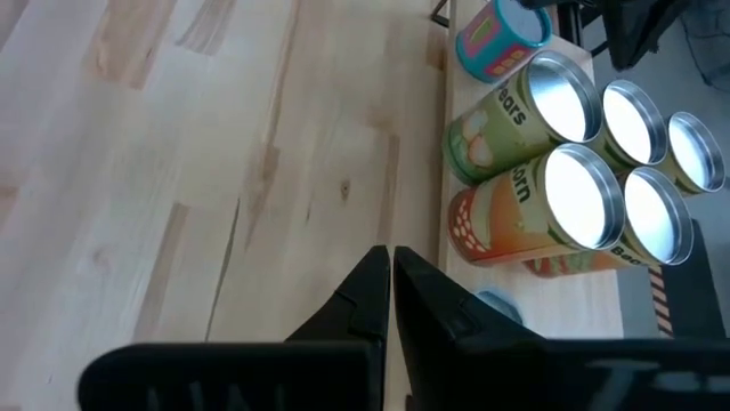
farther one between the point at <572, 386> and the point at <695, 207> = The point at <695, 207>
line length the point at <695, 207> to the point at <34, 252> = 260.3 centimeters
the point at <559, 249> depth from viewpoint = 22.7 centimeters
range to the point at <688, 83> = 230.2 centimeters
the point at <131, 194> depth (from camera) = 26.1 centimeters
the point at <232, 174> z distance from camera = 29.2 centimeters
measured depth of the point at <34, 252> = 23.2 centimeters
